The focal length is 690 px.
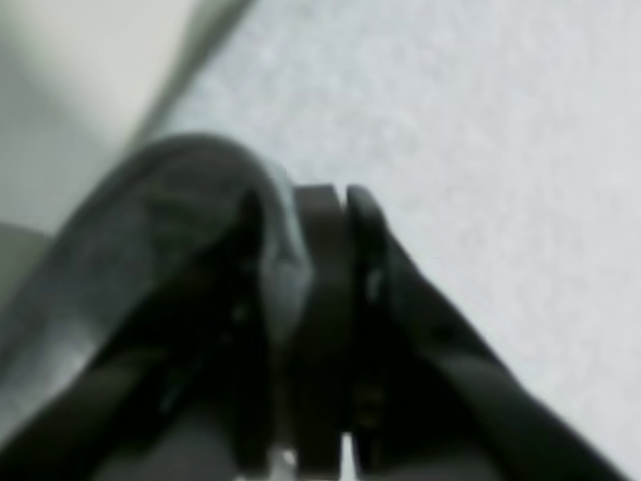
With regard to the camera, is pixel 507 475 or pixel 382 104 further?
pixel 382 104

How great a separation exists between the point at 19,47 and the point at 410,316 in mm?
128

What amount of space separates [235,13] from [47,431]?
0.512ft

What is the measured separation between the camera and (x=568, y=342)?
243 millimetres

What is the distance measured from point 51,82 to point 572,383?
7.54 inches

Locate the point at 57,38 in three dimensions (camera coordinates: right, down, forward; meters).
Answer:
(-0.066, -0.051, 0.169)

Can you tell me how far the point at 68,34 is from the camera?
17.1cm

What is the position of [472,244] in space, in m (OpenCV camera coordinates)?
(0.050, 0.001, 0.227)

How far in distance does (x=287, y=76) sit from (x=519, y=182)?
0.312 feet

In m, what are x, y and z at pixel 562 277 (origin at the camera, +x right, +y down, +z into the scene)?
(0.086, 0.013, 0.247)

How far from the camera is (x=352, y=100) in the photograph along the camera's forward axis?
0.21 m

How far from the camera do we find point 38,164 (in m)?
0.16

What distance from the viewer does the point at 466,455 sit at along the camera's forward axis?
0.07 m

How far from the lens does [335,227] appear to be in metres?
0.10

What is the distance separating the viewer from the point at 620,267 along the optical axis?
0.27 metres

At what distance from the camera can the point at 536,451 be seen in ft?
0.22

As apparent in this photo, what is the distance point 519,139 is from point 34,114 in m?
0.17

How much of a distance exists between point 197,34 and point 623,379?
19.3 centimetres

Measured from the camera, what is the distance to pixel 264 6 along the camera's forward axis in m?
0.20

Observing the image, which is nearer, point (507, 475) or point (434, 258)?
point (507, 475)
